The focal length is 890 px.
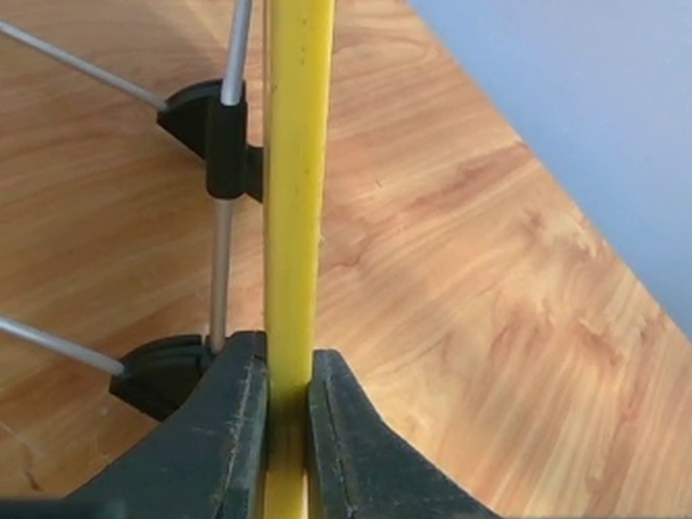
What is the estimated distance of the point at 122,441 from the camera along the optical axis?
291 mm

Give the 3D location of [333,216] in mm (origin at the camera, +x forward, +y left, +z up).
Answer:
(470, 7, 23)

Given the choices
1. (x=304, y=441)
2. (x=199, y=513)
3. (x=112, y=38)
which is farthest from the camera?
(x=112, y=38)

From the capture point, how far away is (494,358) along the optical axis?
0.499m

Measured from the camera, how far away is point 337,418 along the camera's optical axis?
10.6 centimetres

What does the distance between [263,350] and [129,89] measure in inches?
11.84

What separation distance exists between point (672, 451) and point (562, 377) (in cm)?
10.7

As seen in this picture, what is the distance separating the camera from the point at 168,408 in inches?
12.11

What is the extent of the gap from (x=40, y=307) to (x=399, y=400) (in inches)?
7.04

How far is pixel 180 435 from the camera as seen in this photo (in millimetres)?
97

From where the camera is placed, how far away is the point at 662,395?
635 millimetres

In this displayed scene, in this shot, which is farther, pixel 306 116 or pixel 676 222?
pixel 676 222

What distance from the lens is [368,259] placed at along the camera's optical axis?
47.0cm

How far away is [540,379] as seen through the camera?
0.522 meters

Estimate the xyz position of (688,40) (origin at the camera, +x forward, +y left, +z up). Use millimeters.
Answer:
(745, -280, 180)

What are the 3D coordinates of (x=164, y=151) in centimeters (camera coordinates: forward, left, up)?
(40.1, 8.3, 4.9)

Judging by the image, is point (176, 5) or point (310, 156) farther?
point (176, 5)

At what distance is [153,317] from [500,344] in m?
0.242

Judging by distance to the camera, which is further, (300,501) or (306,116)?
(300,501)

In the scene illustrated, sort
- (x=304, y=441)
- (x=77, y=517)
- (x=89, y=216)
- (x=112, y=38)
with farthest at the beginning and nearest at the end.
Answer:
1. (x=112, y=38)
2. (x=89, y=216)
3. (x=304, y=441)
4. (x=77, y=517)

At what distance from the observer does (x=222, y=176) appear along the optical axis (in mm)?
357
